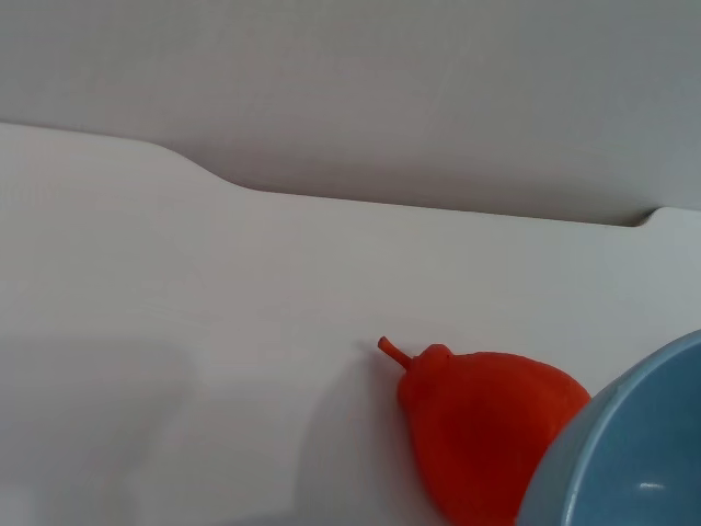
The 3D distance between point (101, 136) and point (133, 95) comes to 3 centimetres.
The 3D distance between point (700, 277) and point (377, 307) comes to 29 centimetres.
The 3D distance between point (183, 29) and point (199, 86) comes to 3 centimetres.
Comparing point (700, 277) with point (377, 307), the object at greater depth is point (700, 277).
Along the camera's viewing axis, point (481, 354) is 31 centimetres out.
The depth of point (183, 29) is 29 centimetres.
